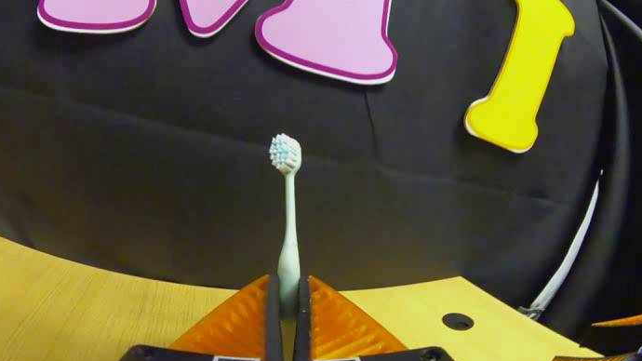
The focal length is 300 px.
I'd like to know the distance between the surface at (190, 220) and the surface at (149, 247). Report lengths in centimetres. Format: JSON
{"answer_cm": 7.2}
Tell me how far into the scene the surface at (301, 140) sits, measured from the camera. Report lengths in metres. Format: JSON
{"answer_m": 0.295}
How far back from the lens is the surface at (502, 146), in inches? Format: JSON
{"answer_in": 14.9}
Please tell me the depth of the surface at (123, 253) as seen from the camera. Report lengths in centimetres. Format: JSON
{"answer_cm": 29.7}
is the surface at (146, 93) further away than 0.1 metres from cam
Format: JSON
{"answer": true}
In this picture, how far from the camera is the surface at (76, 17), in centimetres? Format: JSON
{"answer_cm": 16.1}
